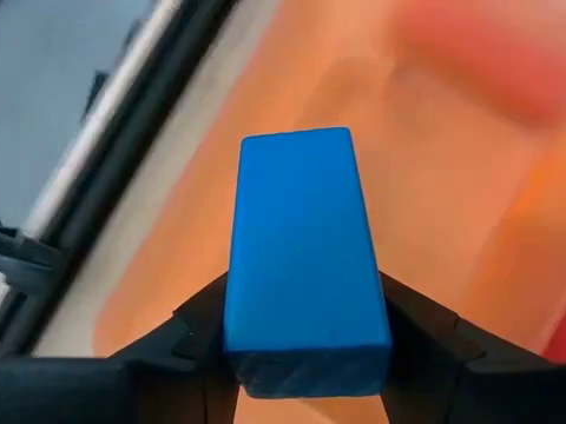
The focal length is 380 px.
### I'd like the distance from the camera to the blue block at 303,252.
about 8.0 cm

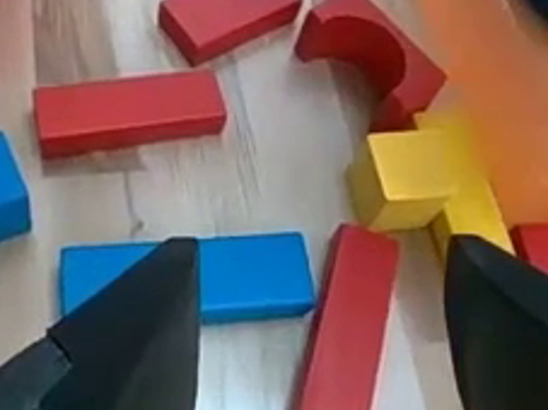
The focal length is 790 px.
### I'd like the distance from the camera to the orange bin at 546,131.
about 29.5 cm

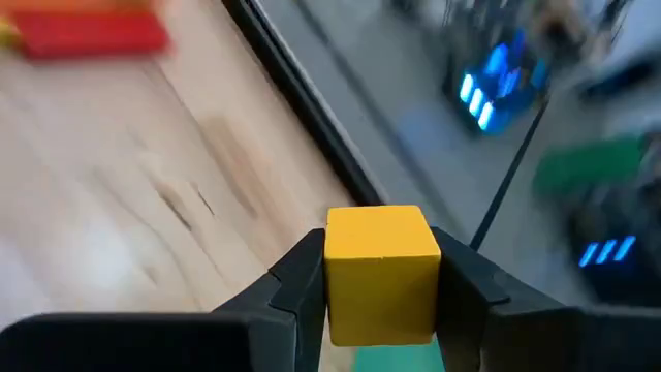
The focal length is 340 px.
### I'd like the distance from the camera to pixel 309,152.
about 33.1 cm

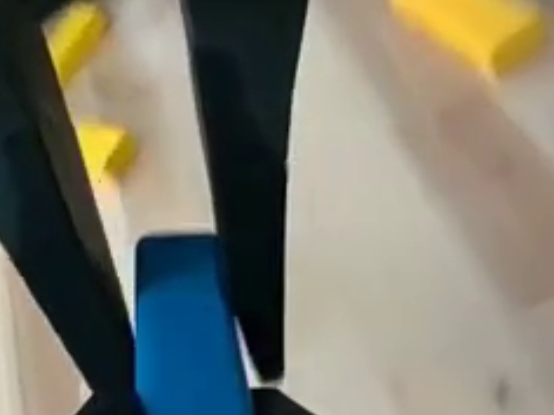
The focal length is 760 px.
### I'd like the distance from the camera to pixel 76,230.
about 11.5 cm

